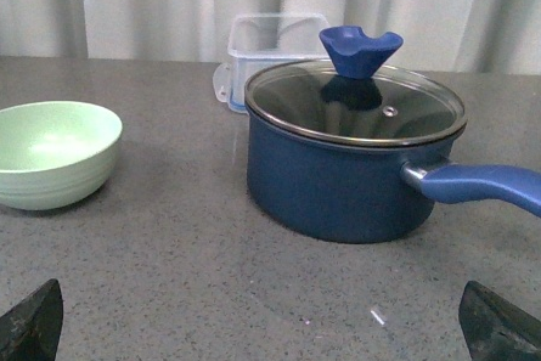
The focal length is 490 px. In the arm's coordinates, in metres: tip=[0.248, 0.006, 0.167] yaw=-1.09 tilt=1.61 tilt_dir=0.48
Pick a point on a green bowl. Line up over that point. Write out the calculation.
Green bowl: at (38, 153)
Going straight down, the gripper lands: below the picture
Gap right in the picture ≈ -0.174 m
Gap up in the picture ≈ 0.339 m
Picture right, in the arm's axes = (cos(yaw), sin(yaw)) = (cos(-1.09), sin(-1.09)) = (0.462, -0.887)
Picture up, in the arm's axes = (-sin(yaw), cos(yaw)) = (0.887, 0.462)
Move = gap right · picture right + gap up · picture up = -0.174 · (0.462, -0.887) + 0.339 · (0.887, 0.462) = (0.220, 0.311) m
New position = tip + move = (0.248, 0.006) + (0.220, 0.311) = (0.468, 0.317) m
Length of the move = √(0.220² + 0.311²) = 0.381 m
Lined up to begin with (within 0.02 m)? 0.381 ≥ 0.02, so no
